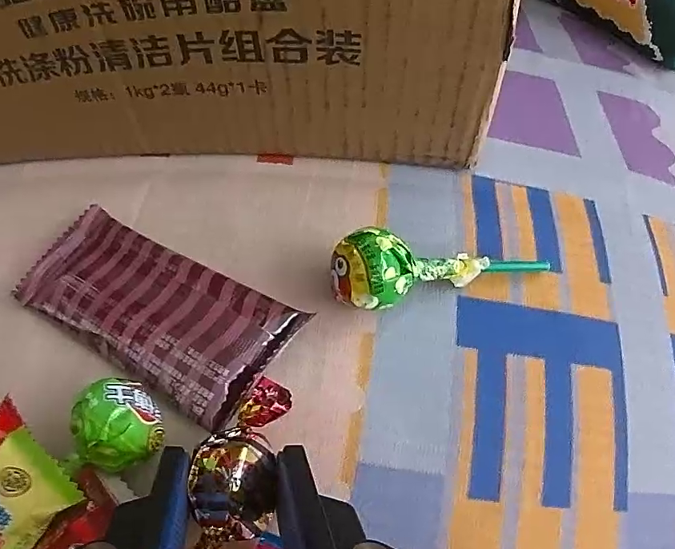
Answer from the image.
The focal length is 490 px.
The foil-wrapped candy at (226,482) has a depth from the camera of 9.7 cm.
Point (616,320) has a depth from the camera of 15.2 cm.
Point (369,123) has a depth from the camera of 16.5 cm.
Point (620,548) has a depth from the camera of 11.2 cm.
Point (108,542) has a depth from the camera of 6.9 cm.
